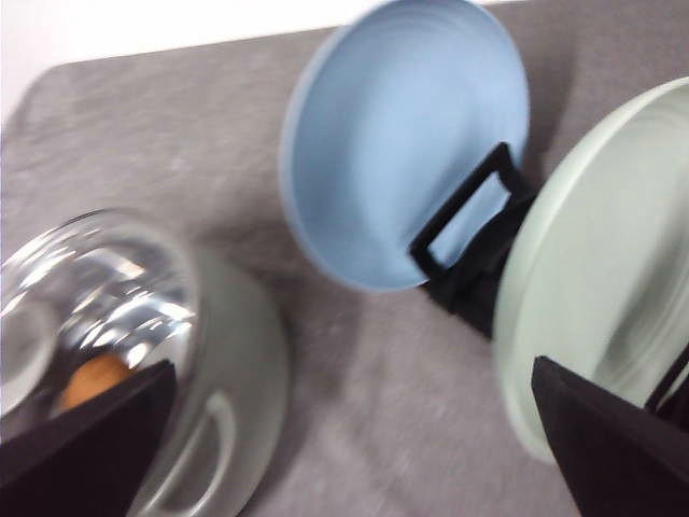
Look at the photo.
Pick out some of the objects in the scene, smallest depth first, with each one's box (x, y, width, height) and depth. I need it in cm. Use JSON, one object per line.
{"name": "light green bowl", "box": [494, 78, 195, 383], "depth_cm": 26.7}
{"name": "blue plate", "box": [281, 0, 248, 291], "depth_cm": 33.8}
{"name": "orange ball", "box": [61, 353, 71, 56], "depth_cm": 36.8}
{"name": "gray metal pot", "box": [0, 210, 289, 307], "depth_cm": 40.6}

